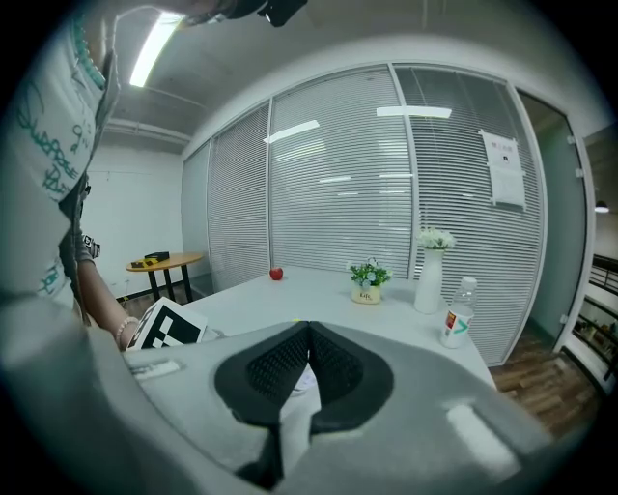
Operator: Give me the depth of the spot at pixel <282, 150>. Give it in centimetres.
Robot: 114.3 cm
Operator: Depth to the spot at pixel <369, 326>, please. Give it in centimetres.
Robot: 41.5 cm
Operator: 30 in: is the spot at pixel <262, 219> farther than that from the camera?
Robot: Yes
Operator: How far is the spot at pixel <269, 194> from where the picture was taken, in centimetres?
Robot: 124.4 cm
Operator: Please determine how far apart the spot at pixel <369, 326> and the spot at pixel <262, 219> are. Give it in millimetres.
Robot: 1226 mm
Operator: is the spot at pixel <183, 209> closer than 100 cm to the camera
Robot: No
